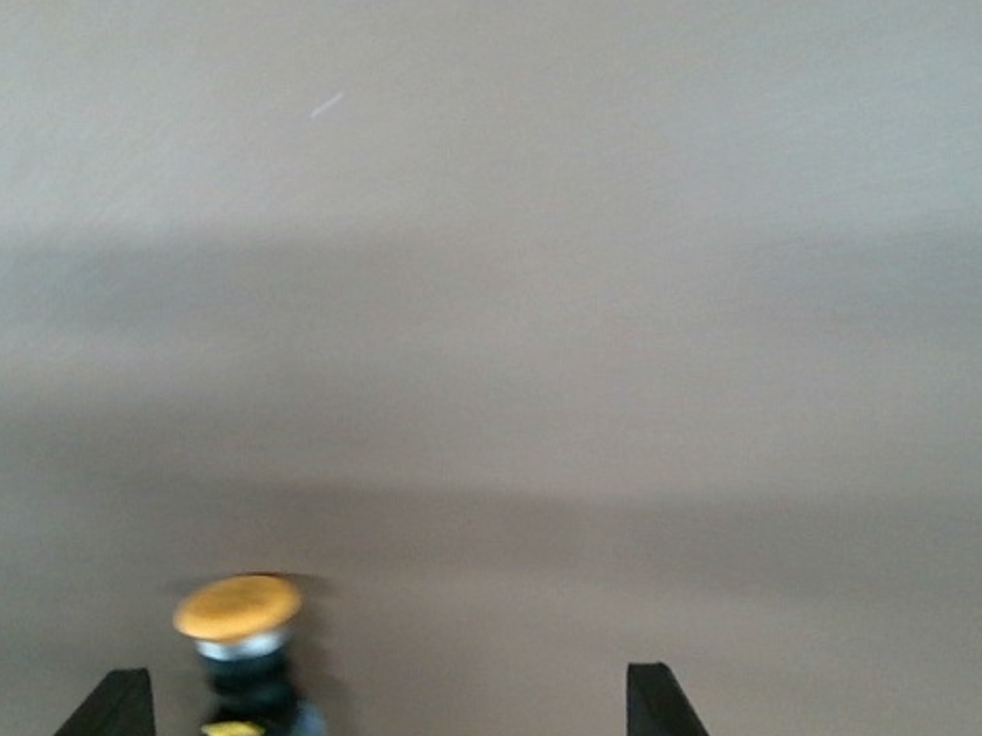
What is the lateral distance, with direction, from the gripper tips to the button at [248, 703]? [cm] 5.3 centimeters to the left
Looking at this photo, what's the depth of the button at [248, 703]? [cm] ~26.5 centimeters
